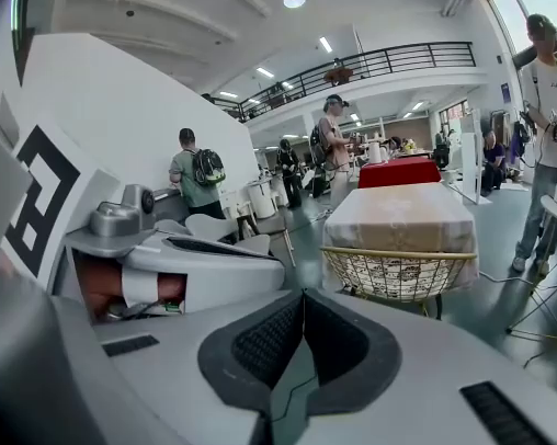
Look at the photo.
sensor-to-spot at pixel 194,78 distance	3.65m
lens-to-spot at pixel 178,98 distance	1.94m
the spot at pixel 389,230 vs the spot at pixel 304,69 nearer camera	the spot at pixel 389,230
distance from camera to the spot at pixel 356,121	4.30m
the spot at pixel 386,82 depth	2.60m
depth reading for the spot at pixel 343,153	1.62m
